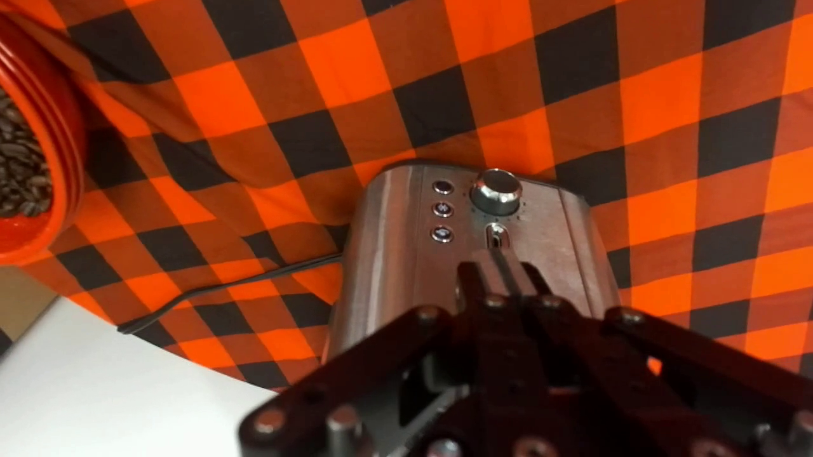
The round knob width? around 1.0 inches
